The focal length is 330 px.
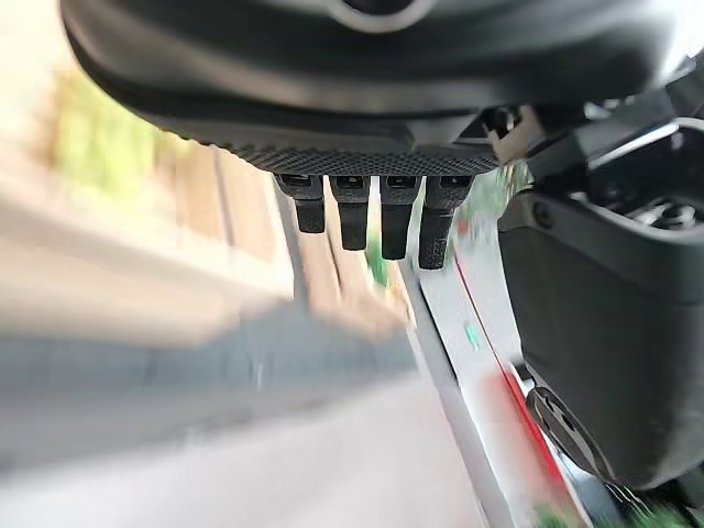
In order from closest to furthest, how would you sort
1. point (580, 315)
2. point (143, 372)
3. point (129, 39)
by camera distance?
point (129, 39), point (580, 315), point (143, 372)

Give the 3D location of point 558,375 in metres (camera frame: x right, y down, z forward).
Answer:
(0.048, 0.025, 0.084)

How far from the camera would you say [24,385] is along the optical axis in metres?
0.247

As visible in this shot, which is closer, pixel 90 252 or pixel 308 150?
pixel 308 150

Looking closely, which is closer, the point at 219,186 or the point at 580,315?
the point at 580,315

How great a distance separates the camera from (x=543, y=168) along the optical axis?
6.1cm

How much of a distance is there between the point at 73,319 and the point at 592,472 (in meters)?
0.368

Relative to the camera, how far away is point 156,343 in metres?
0.345

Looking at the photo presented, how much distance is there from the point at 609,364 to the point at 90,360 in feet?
1.194

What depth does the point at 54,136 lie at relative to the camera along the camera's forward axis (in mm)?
311

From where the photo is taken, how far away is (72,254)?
0.222 meters

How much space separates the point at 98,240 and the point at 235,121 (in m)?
0.228

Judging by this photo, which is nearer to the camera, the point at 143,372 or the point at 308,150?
the point at 308,150

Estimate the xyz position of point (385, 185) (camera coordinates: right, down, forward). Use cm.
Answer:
(0.6, -3.2, 11.7)

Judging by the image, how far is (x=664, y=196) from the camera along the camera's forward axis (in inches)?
2.14

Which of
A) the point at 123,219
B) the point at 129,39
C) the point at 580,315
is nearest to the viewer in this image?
the point at 129,39

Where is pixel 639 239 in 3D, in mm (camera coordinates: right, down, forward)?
(41, -6, 51)

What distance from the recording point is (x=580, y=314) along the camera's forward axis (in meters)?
0.068

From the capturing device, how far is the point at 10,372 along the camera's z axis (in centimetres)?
23.3

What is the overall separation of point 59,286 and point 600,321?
32.6 centimetres

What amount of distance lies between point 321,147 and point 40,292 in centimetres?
29.3

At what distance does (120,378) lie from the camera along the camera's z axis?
30.2 centimetres

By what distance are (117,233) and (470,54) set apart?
25.4 centimetres
